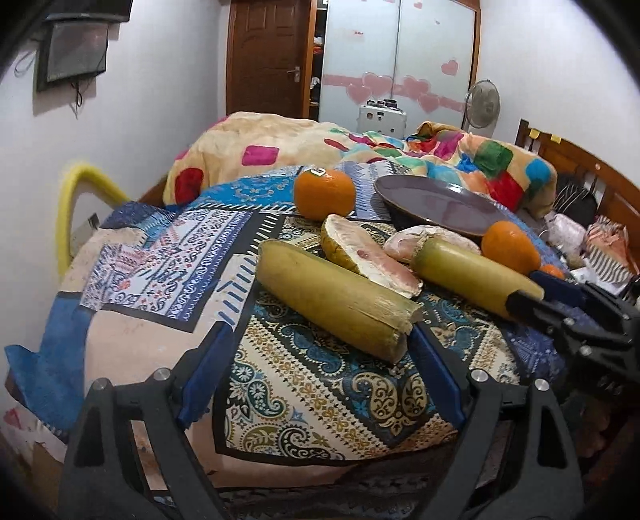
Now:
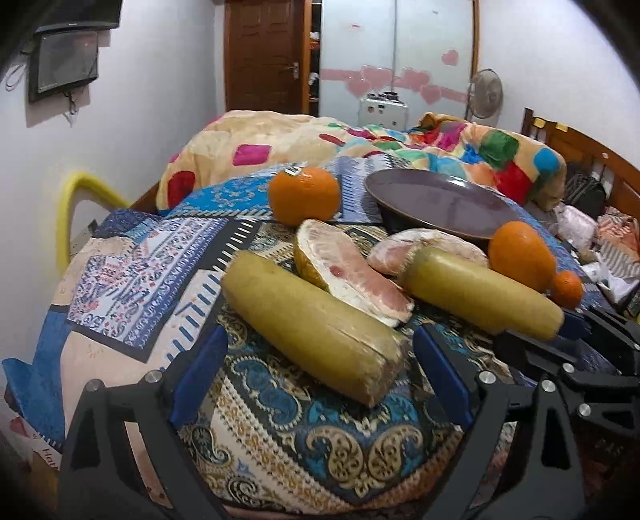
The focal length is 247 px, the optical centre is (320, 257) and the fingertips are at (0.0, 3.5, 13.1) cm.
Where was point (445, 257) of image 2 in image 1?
[447, 247]
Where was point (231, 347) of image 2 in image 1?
[275, 317]
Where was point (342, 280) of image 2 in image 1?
[368, 261]
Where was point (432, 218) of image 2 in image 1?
[433, 218]
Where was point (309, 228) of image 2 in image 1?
[334, 221]
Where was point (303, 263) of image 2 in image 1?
[333, 248]
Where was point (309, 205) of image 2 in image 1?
[332, 202]
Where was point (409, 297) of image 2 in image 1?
[419, 278]
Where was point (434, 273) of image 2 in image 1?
[439, 259]
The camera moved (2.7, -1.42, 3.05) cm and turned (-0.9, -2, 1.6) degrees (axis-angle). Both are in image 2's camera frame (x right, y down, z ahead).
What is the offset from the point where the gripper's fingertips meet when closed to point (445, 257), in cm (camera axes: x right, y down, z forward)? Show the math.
Same point in image 1: (447, 247)
Lens distortion: too large to triangulate
Depth: about 13.8 cm
Right of the camera: about 7.6 cm
Down from the camera: about -0.1 cm
From the fingertips = (right, down, depth) - fingertips = (7.6, -0.1, 13.8) - (0.0, 3.5, 13.1) = (7.6, -3.6, 0.7) cm
Would the fingertips close on that exact spot? no
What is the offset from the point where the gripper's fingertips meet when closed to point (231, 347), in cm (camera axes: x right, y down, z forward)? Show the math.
Same point in image 1: (275, 317)
Lens distortion: too large to triangulate
Depth: about 12.3 cm
Right of the camera: about -5.0 cm
Down from the camera: about 5.0 cm
From the fingertips = (right, down, depth) - fingertips = (-5.0, 5.0, 12.3) - (0.0, 3.5, 13.1) = (-5.0, 1.5, -0.8) cm
Would the fingertips close on that exact spot? maybe
